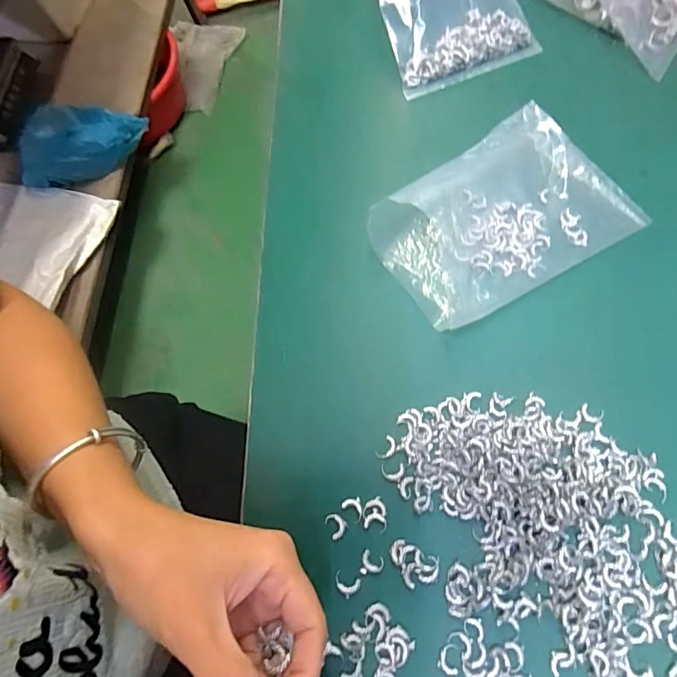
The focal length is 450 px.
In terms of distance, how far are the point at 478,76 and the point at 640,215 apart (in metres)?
0.202

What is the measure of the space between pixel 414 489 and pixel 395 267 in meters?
0.167

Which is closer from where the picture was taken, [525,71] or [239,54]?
[525,71]

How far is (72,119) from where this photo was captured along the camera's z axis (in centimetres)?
110.8

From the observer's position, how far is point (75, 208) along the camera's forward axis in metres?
1.091

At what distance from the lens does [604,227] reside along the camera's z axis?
33.5 centimetres

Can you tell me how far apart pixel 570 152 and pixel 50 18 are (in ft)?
4.894

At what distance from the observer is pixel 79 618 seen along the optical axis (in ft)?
0.813

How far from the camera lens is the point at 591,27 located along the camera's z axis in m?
0.408

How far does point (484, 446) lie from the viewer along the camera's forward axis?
288 millimetres

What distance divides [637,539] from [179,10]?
1941 millimetres

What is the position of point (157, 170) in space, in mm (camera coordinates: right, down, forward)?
(-521, -500, 1403)

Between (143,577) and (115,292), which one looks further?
(115,292)

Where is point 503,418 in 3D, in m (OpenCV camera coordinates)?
(0.115, 0.055, 0.300)

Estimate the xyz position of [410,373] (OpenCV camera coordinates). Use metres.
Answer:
(0.055, 0.024, 0.322)

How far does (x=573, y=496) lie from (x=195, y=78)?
166.1 cm

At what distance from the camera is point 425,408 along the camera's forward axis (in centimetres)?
31.0

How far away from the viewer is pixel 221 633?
0.202 m

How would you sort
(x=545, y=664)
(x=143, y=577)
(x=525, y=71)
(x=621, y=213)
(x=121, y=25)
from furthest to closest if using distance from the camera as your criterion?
(x=121, y=25) → (x=525, y=71) → (x=621, y=213) → (x=545, y=664) → (x=143, y=577)

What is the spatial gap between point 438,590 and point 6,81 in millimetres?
1579

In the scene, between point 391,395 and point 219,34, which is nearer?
point 391,395

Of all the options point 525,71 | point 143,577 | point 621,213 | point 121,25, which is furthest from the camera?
point 121,25

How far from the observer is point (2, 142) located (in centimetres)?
119.6
